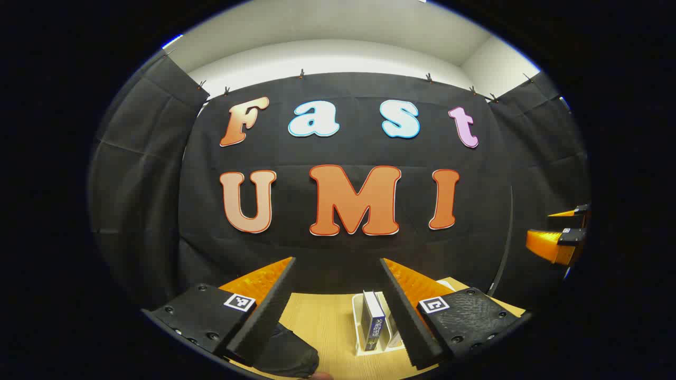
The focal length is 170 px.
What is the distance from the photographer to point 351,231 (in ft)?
2.30

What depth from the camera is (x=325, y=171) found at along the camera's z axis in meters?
0.70

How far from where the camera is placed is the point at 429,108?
2.321ft

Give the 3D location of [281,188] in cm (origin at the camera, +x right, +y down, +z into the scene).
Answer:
(-24.1, -2.9, 71.9)

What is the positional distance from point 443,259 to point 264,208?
37.50 inches

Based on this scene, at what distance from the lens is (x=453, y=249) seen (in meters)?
0.70

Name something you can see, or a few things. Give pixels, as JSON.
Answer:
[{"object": "wooden table", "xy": [327, 327]}, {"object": "white bookshelf", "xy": [358, 316]}]

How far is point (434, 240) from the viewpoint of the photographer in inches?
27.41

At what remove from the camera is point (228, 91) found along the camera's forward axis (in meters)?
0.75

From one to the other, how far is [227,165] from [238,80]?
0.72 metres

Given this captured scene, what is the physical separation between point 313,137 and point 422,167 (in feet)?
1.71

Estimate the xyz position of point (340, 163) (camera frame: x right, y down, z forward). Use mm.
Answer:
(18, -150, 716)

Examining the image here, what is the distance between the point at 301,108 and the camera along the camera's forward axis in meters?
0.73

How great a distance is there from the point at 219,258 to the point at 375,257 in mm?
850

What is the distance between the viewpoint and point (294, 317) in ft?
1.77
